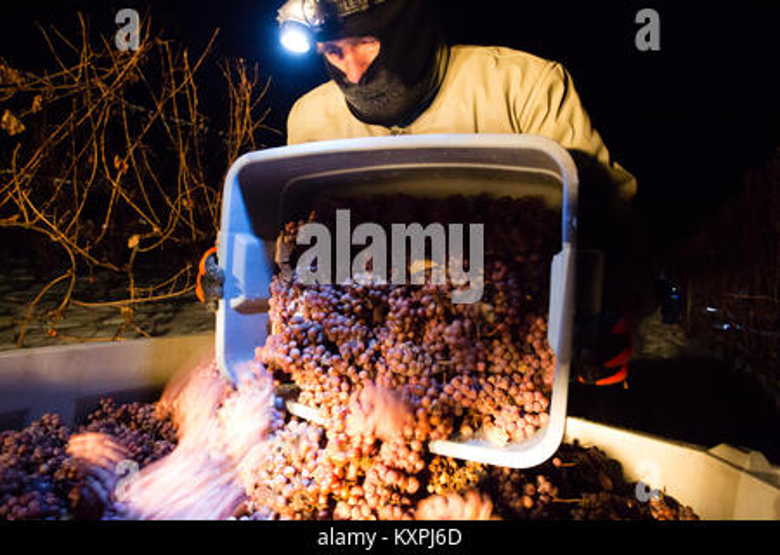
Estimate the real-world distance between the white plastic bin near 387,174 and the point at 505,188. (Unit: centimetres) Use a full sentence.
Answer:
The distance separating the white plastic bin near 387,174 and the point at 505,188 is roughly 17.8 cm.
Which is the more faraway one, the point at 586,306 or the jacket sleeve near 574,132? Use a full sentence.
Answer:
In terms of distance to the camera, between the point at 586,306 and the jacket sleeve near 574,132 the larger belongs to the jacket sleeve near 574,132.
Farther one, the point at 510,391 or the point at 638,455? Use a full sentence.
Answer:
Depth comparison of the point at 510,391 and the point at 638,455: the farther is the point at 638,455.
What's the camera's distance to the white plastic bin near 387,174 in centimetres? Use a full sentence.
Answer:
The white plastic bin near 387,174 sits 66.9 cm from the camera.
Can you estimate how far the jacket sleeve near 574,132 is from the point at 638,455 in centimetres? Use a full sentence.
Answer:
In the real scene, the point at 638,455 and the jacket sleeve near 574,132 are separated by 49.9 cm, point to point.
What depth would a depth sensor at the camera report for the beige jacket near 479,110 in centimetres? Use a full sentence.
Answer:
Measured from the camera, the beige jacket near 479,110 is 71.5 cm away.
What's the as-the-crow-flies distance from the point at 510,391 to the beige jacket near 479,110 in centimetres? Use a full sentence.
Answer:
The direct distance between the point at 510,391 and the beige jacket near 479,110 works out to 44.2 cm.
Range to the point at 505,188 in centimetres? Use a full sentence.
Answer:
The image puts the point at 505,188 at a depth of 66.0 cm.
